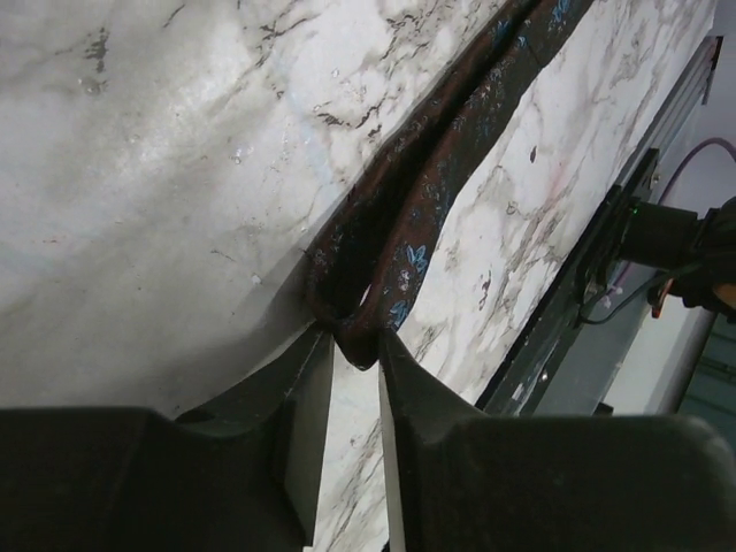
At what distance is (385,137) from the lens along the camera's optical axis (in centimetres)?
15.7

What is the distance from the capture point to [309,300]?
146 mm

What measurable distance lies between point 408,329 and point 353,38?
0.126 meters

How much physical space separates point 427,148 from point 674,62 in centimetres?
43.6

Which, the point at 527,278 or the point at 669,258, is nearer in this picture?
the point at 527,278

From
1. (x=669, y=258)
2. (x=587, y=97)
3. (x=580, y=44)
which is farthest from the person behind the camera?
(x=669, y=258)

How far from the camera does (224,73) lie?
0.349 feet

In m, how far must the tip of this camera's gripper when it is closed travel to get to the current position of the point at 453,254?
0.093

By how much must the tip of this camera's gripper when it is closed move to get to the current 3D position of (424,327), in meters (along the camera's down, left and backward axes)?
(0.004, -0.033, -0.075)

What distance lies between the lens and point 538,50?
19.9 cm

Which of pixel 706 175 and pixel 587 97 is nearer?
pixel 587 97

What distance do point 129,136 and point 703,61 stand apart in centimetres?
68.3

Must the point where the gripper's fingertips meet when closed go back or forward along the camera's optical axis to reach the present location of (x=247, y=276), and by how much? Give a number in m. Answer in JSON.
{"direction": "back", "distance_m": 0.018}

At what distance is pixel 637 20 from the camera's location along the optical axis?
0.322 m

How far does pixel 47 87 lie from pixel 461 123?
4.95 inches

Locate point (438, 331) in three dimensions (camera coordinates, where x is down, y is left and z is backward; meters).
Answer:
(0.026, -0.036, -0.238)

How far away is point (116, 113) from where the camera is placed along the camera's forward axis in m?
0.092

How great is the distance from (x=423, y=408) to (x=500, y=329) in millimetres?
243

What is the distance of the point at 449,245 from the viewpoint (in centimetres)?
21.7

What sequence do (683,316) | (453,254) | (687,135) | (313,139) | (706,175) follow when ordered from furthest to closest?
(683,316) → (706,175) → (687,135) → (453,254) → (313,139)

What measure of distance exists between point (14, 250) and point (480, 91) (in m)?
0.153

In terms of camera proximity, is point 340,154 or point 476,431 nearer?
point 476,431

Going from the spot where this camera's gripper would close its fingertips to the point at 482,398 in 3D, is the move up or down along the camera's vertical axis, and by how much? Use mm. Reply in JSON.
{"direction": "down", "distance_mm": 69}

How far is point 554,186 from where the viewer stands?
0.301m

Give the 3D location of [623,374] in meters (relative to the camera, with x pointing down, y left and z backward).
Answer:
(0.493, -1.344, -2.374)

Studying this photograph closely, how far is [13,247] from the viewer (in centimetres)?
8.6

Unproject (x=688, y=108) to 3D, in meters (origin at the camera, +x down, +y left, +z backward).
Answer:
(-0.217, -0.399, -0.560)
